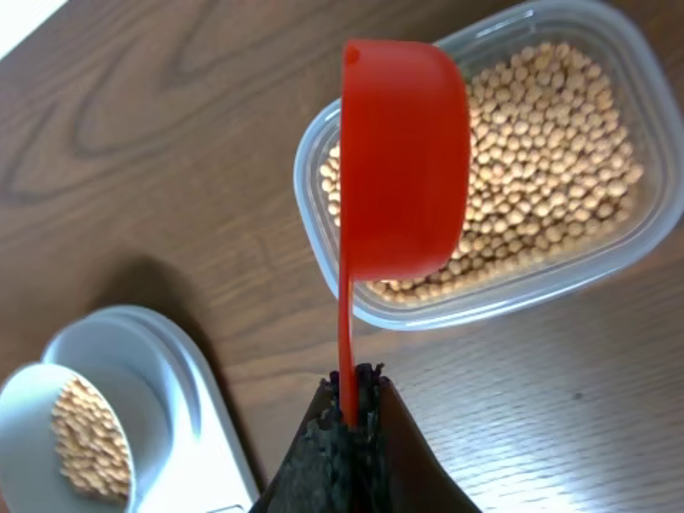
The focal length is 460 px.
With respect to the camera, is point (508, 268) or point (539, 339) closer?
point (508, 268)

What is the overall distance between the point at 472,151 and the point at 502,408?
0.151 metres

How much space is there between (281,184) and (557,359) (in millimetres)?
201

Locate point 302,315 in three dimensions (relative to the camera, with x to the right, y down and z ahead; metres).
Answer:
(-0.026, 0.040, 0.312)

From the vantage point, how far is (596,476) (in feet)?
0.840

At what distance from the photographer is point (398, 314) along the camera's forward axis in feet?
0.706

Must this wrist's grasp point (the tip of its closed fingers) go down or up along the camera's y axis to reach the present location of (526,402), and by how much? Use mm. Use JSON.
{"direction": "down", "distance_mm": 50}

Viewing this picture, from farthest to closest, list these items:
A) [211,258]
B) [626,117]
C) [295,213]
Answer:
[211,258]
[295,213]
[626,117]

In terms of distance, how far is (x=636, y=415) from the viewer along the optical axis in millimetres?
248

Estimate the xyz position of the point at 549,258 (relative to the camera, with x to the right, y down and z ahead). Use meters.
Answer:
(0.094, 0.001, 0.208)

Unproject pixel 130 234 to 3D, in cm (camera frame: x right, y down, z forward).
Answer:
(-16.4, -1.7, 35.8)

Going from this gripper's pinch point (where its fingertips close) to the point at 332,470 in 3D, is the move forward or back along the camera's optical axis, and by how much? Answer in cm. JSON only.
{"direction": "back", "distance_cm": 2.8}

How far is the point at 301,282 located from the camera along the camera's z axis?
12.24 inches

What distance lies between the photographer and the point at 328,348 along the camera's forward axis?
306mm

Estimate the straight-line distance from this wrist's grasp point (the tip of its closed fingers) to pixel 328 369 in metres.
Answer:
0.216

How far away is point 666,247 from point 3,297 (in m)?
0.505

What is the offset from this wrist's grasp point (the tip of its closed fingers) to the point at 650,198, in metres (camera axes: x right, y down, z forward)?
(0.126, -0.058, 0.092)

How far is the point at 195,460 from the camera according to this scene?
1.049 ft

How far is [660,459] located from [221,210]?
0.998 feet

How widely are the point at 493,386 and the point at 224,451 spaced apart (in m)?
0.183

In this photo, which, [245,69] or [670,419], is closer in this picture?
[670,419]

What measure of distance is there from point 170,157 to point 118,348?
141 millimetres

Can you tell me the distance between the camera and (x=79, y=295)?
38.1cm

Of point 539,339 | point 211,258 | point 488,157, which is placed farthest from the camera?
point 211,258

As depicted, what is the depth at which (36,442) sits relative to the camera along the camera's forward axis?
1.045 feet

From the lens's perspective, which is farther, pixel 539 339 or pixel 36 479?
pixel 36 479

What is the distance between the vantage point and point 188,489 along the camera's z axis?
1.067 ft
